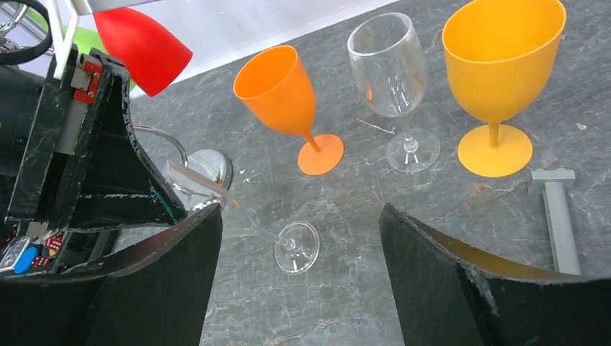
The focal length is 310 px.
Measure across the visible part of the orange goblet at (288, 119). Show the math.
True span ≈ 18.2 cm
Edges: (257, 55), (316, 175)
Span in pixels = √((316 − 257)² + (175 − 55)²) = 134 px
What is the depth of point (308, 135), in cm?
42.4
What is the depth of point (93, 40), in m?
0.43
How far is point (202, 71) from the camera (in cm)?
81.3
